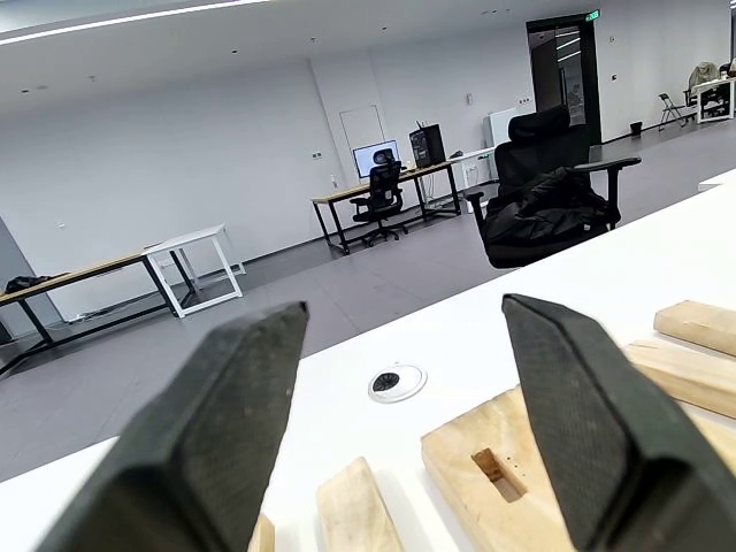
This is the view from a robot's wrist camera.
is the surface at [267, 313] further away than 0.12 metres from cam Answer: No.
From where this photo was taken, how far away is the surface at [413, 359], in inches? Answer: 14.7 inches.
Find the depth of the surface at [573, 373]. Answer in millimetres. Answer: 64 millimetres.
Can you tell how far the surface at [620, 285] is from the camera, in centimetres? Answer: 40.7 centimetres.
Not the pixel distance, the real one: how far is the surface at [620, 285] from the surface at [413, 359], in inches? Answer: 10.2 inches.
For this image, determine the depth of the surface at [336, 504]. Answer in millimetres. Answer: 225 millimetres.
